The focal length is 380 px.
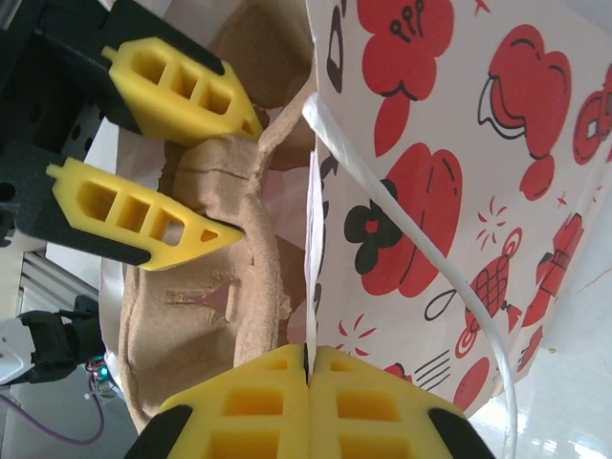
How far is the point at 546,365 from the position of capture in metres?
0.294

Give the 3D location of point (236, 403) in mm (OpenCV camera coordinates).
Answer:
(-13, 33, 70)

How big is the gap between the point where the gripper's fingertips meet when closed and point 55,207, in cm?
8.7

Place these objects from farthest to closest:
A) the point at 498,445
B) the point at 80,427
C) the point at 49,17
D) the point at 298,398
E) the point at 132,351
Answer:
the point at 80,427, the point at 498,445, the point at 132,351, the point at 49,17, the point at 298,398

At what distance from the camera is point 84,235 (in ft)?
0.376

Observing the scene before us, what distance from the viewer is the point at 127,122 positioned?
15.4 centimetres

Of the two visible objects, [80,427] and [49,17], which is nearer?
[49,17]

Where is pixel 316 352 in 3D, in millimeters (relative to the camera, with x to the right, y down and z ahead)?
(3, 27, 82)

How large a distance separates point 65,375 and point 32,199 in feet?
1.679

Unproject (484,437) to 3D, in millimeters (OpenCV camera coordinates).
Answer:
(153, 177, 316)

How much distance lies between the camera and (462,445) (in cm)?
5.4

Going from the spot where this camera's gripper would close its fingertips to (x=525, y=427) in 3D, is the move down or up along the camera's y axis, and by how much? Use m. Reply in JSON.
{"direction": "down", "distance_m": 0.127}

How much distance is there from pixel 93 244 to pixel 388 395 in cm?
9.7

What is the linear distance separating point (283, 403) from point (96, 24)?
0.403ft

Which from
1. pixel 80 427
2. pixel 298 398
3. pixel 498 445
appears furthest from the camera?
pixel 80 427

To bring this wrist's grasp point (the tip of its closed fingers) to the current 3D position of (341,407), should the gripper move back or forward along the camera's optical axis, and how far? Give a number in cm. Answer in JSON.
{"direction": "back", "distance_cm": 2.3}

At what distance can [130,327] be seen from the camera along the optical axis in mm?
155

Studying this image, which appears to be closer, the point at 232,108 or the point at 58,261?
the point at 232,108

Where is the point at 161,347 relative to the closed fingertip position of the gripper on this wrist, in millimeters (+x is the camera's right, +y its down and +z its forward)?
(-62, 16, 64)

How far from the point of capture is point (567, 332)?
0.941ft

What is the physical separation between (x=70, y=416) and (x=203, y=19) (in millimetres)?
738

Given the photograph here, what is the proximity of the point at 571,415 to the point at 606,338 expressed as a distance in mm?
66

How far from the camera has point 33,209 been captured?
0.108 meters

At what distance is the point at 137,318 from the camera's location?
15.3cm

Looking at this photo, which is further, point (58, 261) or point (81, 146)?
point (58, 261)

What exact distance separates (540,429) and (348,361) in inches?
12.15

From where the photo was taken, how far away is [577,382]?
284 millimetres
